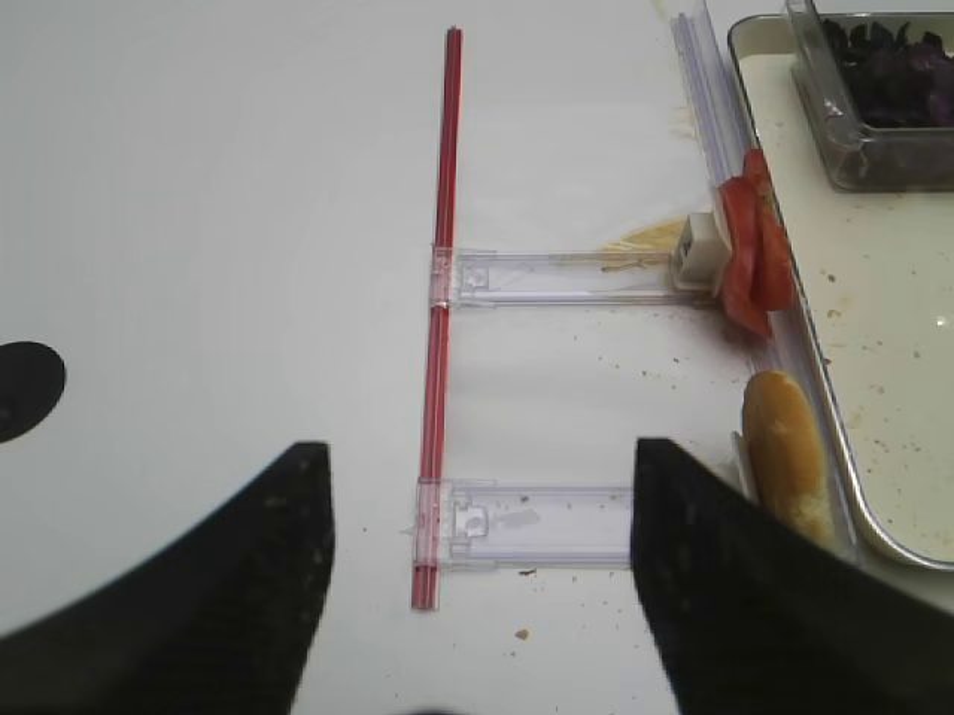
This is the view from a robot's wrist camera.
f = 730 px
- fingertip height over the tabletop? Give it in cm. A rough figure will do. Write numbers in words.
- Twenty-one centimetres
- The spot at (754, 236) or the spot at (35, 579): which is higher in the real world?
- The spot at (754, 236)
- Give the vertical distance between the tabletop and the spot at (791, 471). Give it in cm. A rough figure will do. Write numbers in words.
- Nine centimetres
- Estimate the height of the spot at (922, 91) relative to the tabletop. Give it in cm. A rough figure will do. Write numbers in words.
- Four centimetres
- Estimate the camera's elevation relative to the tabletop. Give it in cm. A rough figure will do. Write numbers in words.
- Thirty-three centimetres
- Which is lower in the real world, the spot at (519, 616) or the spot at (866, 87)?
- The spot at (519, 616)
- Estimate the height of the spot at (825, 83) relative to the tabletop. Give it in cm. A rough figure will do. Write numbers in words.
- Four centimetres
